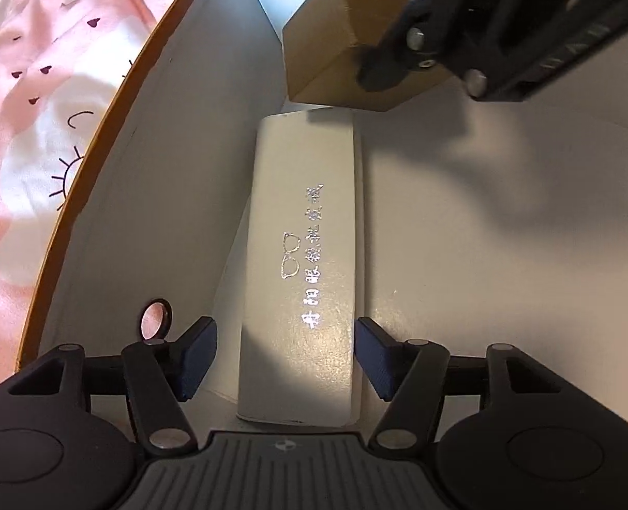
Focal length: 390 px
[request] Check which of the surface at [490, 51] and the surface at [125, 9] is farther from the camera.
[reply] The surface at [125, 9].
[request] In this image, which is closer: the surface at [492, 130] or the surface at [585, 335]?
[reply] The surface at [585, 335].
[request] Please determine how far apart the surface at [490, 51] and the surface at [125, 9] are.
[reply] Around 12.1 inches.
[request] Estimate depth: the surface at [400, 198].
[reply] Around 7.8 inches.
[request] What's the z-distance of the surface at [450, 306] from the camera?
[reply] Around 7.1 inches.
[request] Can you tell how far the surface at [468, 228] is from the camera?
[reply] Around 7.4 inches.
